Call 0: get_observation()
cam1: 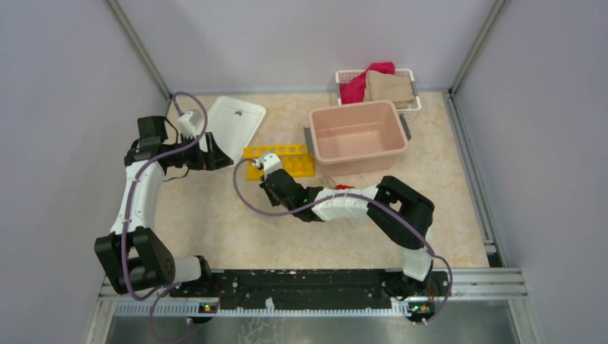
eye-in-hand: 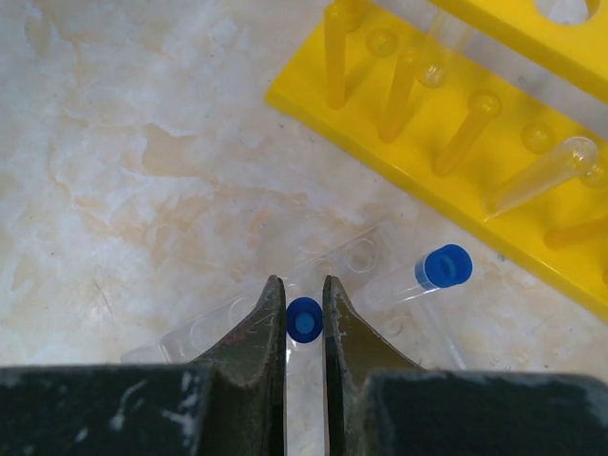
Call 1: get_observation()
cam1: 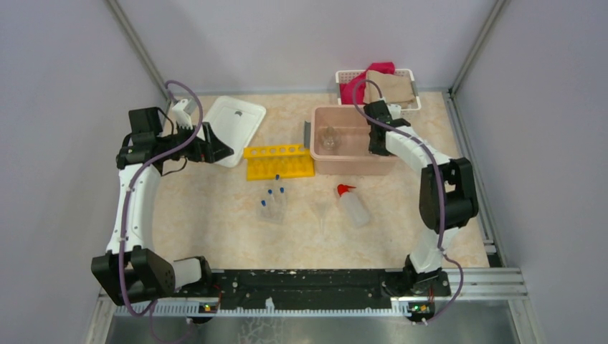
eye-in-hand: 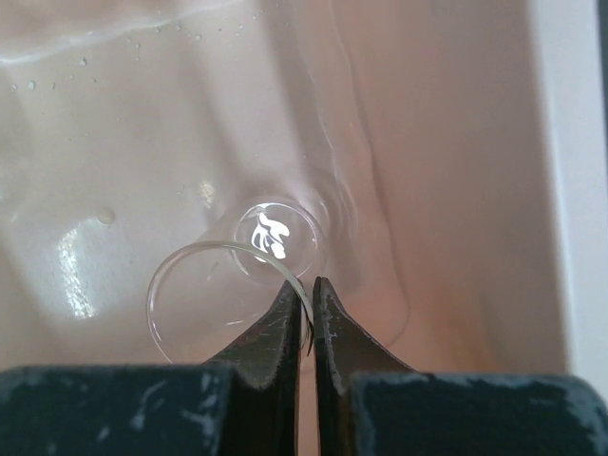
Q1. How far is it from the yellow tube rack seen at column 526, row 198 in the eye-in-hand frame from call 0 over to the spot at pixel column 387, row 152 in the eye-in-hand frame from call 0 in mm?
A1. 70 mm

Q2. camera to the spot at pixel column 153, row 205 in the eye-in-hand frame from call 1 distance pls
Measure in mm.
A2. 207 mm

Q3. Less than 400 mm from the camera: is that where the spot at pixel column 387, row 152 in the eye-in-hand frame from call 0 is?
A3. yep

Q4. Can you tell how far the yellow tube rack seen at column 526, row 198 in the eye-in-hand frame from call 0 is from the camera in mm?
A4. 162 mm

